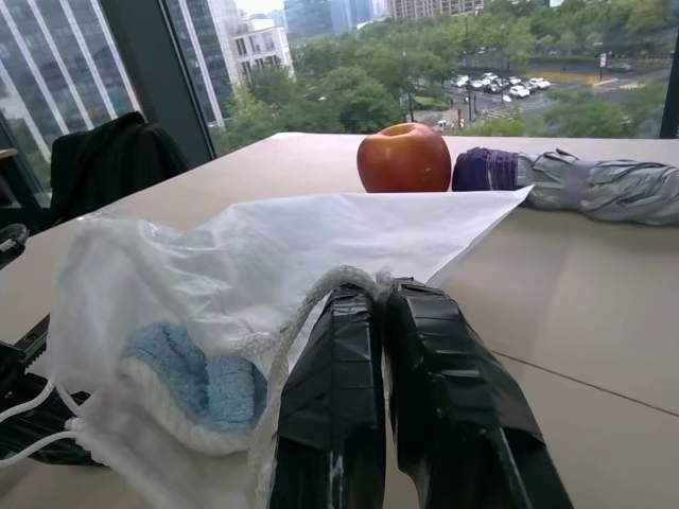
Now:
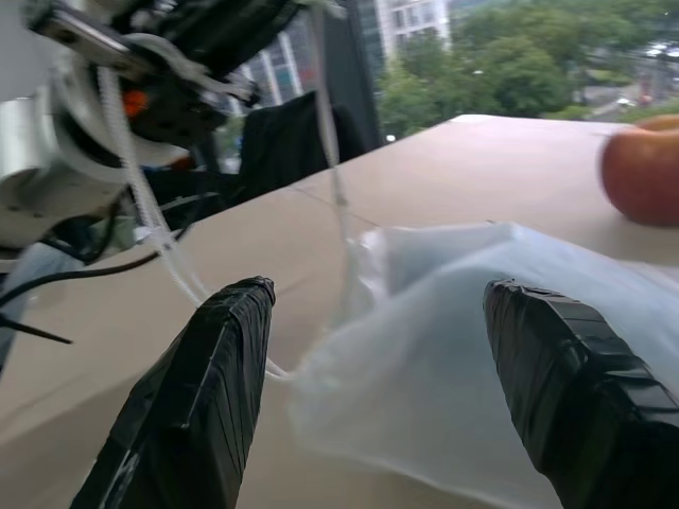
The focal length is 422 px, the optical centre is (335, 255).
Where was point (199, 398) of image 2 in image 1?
on the gripper
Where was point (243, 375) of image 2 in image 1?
on the gripper
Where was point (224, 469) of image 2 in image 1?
on the gripper
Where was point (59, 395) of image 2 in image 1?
out of view
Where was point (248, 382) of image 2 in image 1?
on the gripper
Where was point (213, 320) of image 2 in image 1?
on the gripper
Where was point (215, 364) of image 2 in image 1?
on the gripper
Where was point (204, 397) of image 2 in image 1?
on the gripper
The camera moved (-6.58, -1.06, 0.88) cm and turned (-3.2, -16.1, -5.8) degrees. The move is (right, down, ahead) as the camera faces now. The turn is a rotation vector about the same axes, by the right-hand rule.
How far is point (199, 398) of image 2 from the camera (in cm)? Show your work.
Match in image 1: it moves with the camera, so can't triangulate
Estimated depth ≈ 6.0 cm
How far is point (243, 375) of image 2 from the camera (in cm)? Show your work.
Match in image 1: it moves with the camera, so can't triangulate
Estimated depth ≈ 7.5 cm
